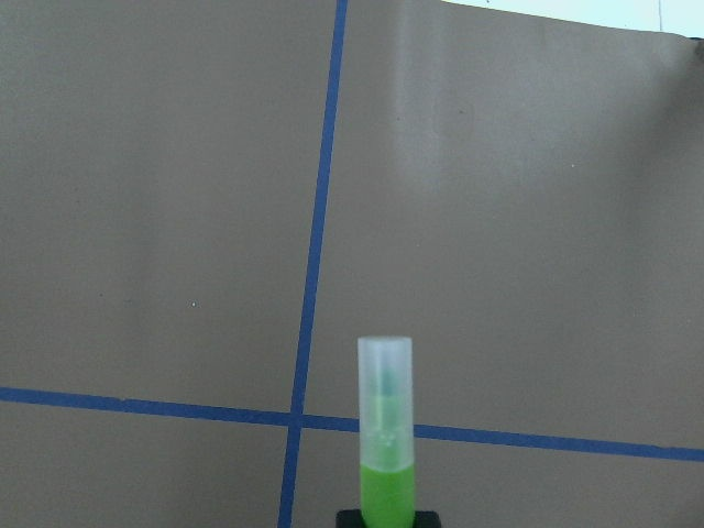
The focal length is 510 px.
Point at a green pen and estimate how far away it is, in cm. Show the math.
Pixel: (387, 466)
Edges: (360, 432), (413, 431)
Span in pixels = sqrt((413 - 360)**2 + (432 - 431)**2) = 53 px
True span ~ 1.6 cm
Distance from the camera = focal length * true span / span in pixels = 510 * 1.6 / 53 = 15.4 cm
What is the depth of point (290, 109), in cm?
45.7
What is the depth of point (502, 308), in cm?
43.8
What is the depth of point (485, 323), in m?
0.434
